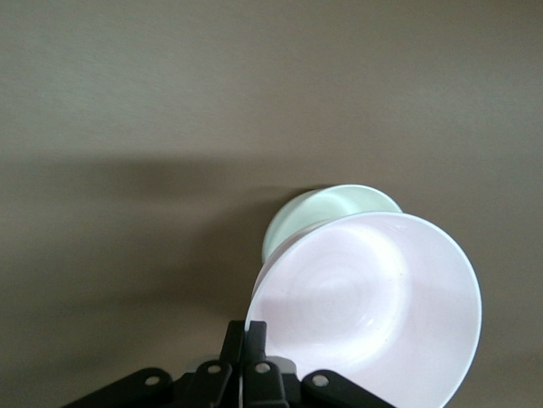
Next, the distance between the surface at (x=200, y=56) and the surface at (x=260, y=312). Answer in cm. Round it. 17
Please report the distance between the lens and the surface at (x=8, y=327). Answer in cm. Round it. 23
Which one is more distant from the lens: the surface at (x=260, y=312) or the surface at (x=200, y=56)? surface at (x=200, y=56)
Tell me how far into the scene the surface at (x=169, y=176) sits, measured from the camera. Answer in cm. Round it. 24
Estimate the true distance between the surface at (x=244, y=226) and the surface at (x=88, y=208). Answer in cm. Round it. 11
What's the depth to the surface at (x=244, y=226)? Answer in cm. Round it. 27
